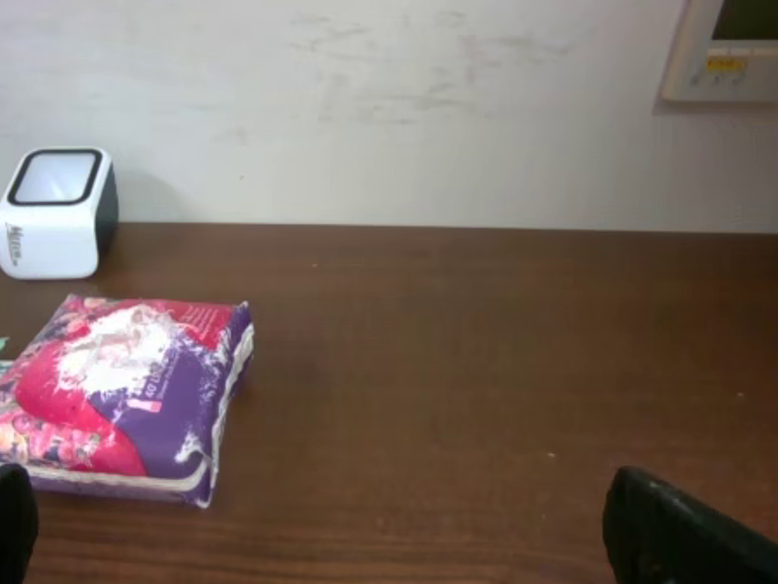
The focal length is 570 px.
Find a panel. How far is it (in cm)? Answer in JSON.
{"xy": [770, 33], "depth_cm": 50.1}
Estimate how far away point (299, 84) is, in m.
0.55
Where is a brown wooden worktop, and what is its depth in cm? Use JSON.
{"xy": [492, 397], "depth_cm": 37.6}
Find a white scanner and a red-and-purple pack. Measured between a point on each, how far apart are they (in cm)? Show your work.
White scanner: at (54, 188), depth ≈ 51.6 cm
Red-and-purple pack: at (118, 397), depth ≈ 28.1 cm
Offset across the image ≈ 20.3 cm
Depth offset = 51.6 − 28.1 = 23.5 cm
Total distance = √(offset across the image² + depth offset²) = √(20.3² + 23.5²) = 31.1 cm
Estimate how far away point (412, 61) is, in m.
0.54
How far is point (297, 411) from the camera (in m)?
0.36
